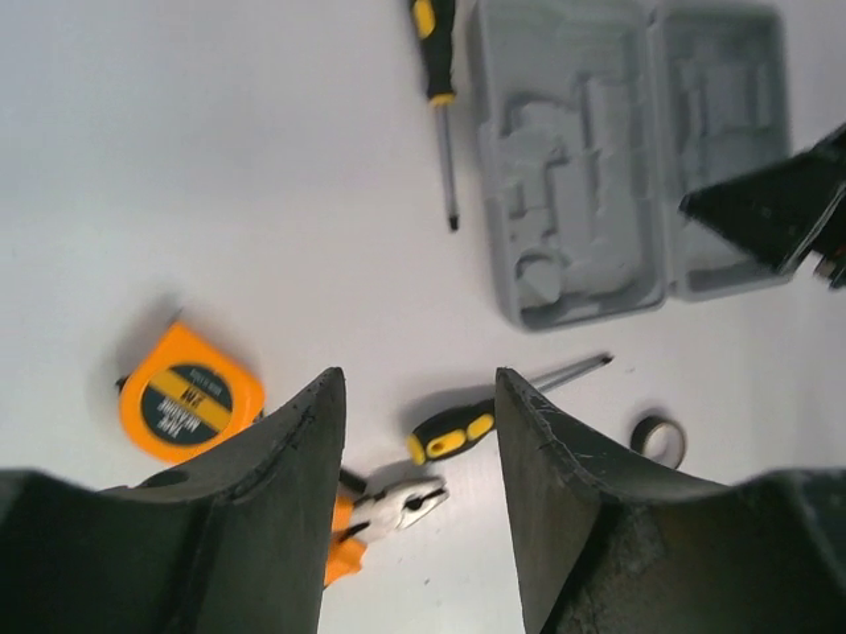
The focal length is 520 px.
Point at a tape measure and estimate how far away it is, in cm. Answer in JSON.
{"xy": [189, 396], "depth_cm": 24.4}
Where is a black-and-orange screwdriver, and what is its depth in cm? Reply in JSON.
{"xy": [454, 429], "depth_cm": 29.1}
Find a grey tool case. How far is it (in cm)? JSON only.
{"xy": [617, 108], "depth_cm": 33.6}
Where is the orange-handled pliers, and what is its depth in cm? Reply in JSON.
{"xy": [365, 521], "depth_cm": 28.3}
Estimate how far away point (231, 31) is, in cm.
26.1
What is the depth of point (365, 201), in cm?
29.0
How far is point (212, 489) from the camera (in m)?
0.067
